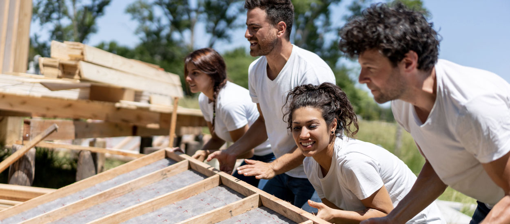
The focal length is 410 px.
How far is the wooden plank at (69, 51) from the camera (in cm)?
486.7
